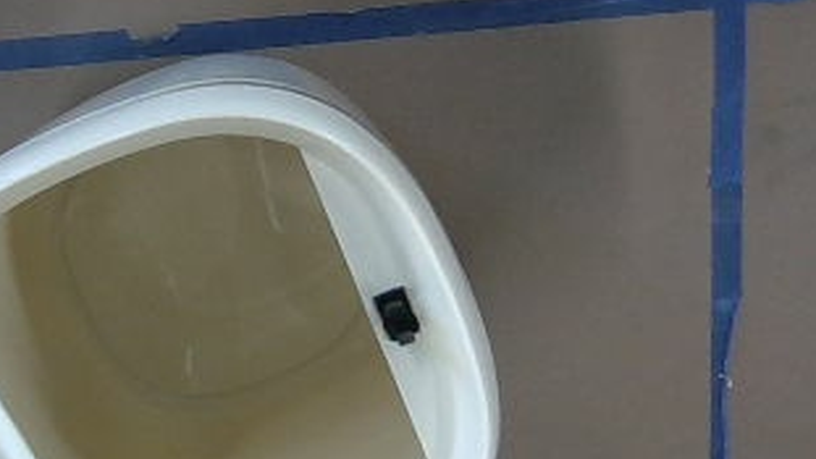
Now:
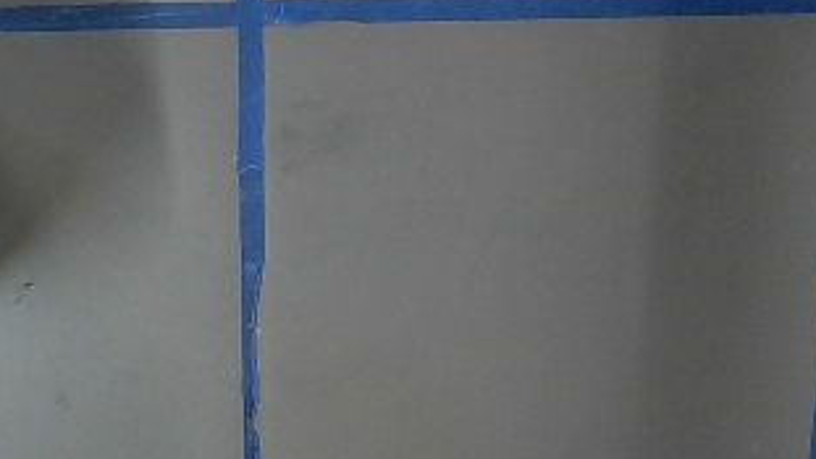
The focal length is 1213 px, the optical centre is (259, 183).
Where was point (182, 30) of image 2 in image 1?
[645, 17]
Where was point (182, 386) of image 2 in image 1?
[636, 456]
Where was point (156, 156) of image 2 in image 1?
[610, 174]
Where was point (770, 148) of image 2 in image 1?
out of view
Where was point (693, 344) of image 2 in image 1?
out of view
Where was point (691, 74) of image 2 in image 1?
out of view
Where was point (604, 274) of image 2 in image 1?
out of view
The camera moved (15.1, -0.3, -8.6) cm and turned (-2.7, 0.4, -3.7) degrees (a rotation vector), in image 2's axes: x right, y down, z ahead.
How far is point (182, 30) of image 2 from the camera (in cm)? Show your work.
Match in image 1: (645, 17)
Lens distortion: small
With the camera's turn undone = (645, 17) rotated by (2.7, -0.4, 3.7) degrees = (650, -16)
Parallax in x = 650 - 182 = 468 px
Pixels from centre = 650 - 259 = 391 px
Depth = (focal length · move right - pixels from centre · move ahead) / parallax = (1213 · 15.1 - 391 · (-8.6)) / 468 = (18316.3 - (-3362.6)) / 468 = 21678.9 / 468 = 46.3 cm
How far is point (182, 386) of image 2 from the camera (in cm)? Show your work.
Match in image 1: (636, 456)
Lens distortion: small
With the camera's turn undone = (636, 456) rotated by (2.7, -0.4, 3.7) degrees = (607, 419)
Parallax in x = 607 - 182 = 425 px
Pixels from centre = 607 - 259 = 348 px
Depth = (focal length · move right - pixels from centre · move ahead) / parallax = (1213 · 15.1 - 348 · (-8.6)) / 425 = (18316.3 - (-2992.8)) / 425 = 21309.1 / 425 = 50.1 cm
